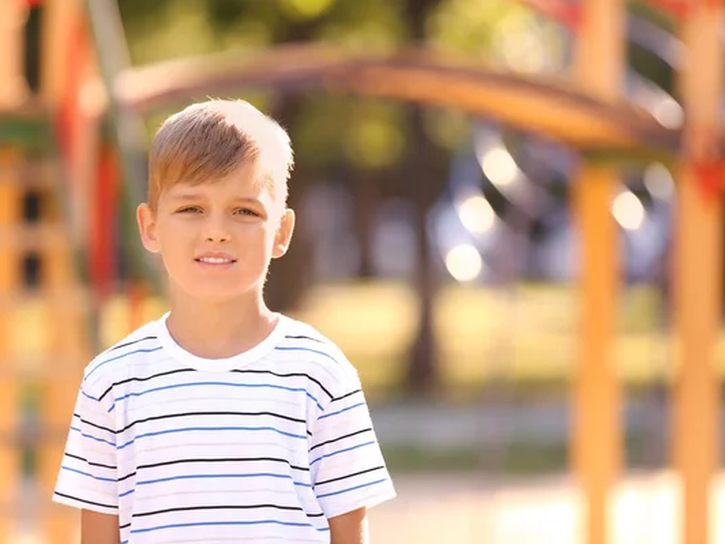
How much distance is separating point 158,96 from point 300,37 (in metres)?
13.0

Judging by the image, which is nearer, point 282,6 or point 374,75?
point 374,75

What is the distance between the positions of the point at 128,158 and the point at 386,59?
1.43m

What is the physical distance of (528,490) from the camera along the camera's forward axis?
14.1 m

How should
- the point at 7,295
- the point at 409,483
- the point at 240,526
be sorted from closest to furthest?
the point at 240,526
the point at 7,295
the point at 409,483

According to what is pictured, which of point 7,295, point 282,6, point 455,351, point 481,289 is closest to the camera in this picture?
point 7,295

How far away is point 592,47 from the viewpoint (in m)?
9.62

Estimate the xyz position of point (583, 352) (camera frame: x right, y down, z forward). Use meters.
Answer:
(0.86, 0.31, 9.41)

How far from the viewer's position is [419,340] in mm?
21837

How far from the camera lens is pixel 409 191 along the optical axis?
831 inches

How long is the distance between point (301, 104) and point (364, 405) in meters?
18.9

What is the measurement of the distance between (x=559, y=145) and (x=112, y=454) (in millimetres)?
6573

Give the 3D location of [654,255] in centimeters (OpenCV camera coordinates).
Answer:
(136, -8, 1130)

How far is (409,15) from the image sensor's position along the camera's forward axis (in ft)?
68.4

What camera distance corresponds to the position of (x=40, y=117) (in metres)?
7.90

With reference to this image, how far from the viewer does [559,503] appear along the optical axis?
13.3 meters

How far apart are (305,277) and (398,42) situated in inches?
222

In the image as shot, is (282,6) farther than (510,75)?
Yes

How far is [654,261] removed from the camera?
10860 millimetres

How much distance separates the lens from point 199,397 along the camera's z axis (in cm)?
310

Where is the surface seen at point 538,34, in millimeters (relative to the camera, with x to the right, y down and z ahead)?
(1396, -1876, 19247)

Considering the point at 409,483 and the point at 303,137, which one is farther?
the point at 303,137

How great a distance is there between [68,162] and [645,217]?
4.26 metres
